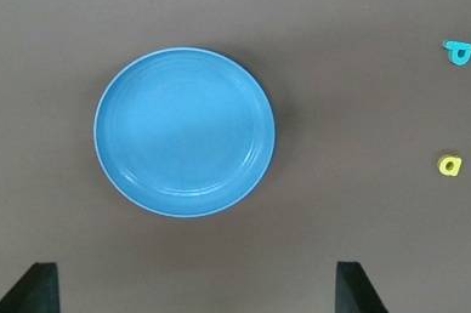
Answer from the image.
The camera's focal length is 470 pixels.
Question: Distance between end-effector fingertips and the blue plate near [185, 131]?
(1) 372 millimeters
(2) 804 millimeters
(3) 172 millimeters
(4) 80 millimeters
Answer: 1

